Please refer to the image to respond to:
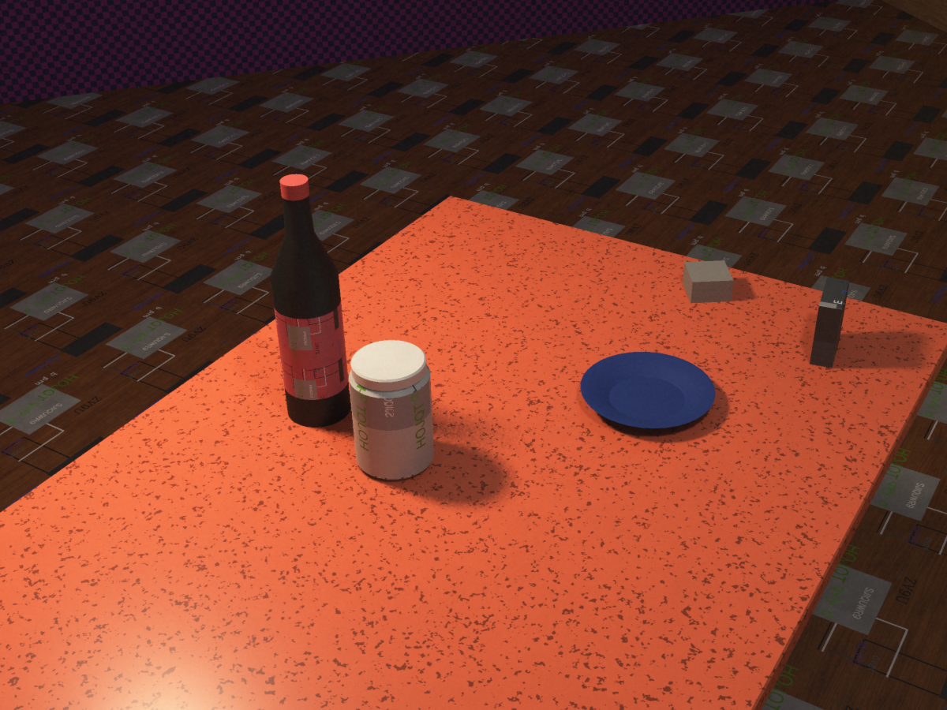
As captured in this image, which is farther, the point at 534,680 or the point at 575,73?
the point at 575,73

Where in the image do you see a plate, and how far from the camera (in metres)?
(647, 390), 1.461 metres

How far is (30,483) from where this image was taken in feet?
8.332

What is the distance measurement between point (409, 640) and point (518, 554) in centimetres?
15.8

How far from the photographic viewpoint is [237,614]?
3.824ft

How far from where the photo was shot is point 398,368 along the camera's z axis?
50.21 inches

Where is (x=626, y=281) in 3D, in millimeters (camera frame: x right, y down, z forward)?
(216, -104, 1691)

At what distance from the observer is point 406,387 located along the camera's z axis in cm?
126.7

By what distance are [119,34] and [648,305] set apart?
10.904 ft

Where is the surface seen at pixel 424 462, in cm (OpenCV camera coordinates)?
(-5.4, 12.0, 133.3)

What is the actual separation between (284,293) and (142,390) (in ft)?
5.277

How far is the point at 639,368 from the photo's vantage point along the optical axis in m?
1.490

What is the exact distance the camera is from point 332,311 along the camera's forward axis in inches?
53.06

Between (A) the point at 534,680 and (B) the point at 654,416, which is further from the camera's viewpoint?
(B) the point at 654,416

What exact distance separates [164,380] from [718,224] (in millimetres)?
1627

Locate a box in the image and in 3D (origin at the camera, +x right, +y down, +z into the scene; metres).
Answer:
[829,322], at (0.434, -0.040, 1.467)

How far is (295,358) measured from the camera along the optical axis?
136.7cm

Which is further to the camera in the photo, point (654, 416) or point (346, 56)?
point (346, 56)

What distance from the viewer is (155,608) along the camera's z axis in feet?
3.851
